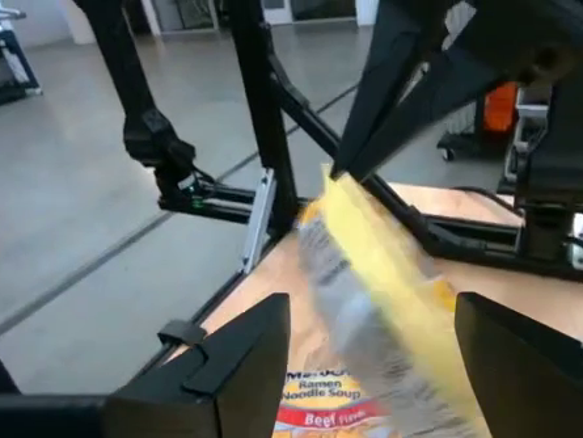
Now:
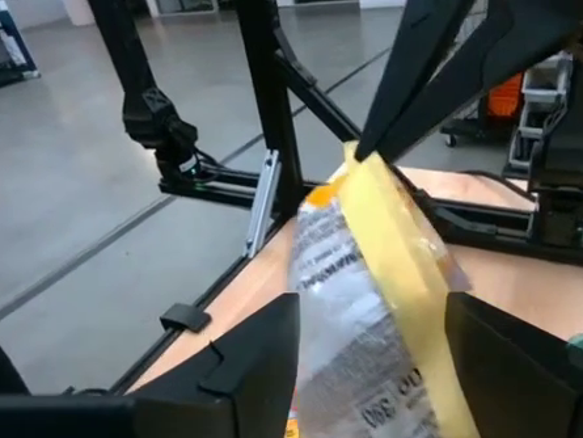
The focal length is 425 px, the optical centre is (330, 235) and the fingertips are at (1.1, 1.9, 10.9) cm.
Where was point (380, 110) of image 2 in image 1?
[350, 138]
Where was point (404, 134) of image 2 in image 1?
[370, 159]
